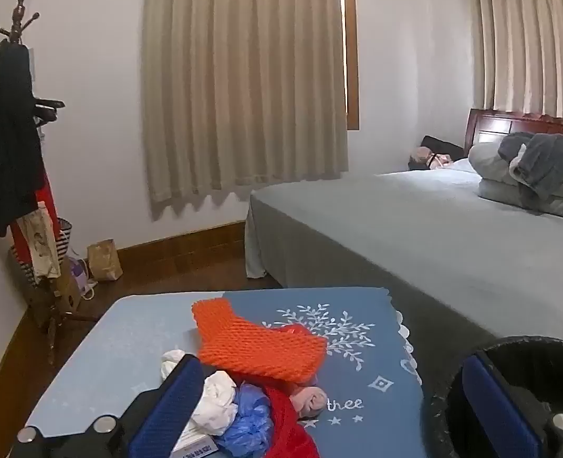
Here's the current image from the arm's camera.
Estimate how far from the lens the spot at (535, 211) is. (Unit: centimeters)
approximately 121 cm
What's the distance to the spot at (116, 212) from the camera position in centimeters?
approximately 205 cm
Is it the case that the spot at (296, 141) is closer to the camera than the spot at (321, 411)?
no
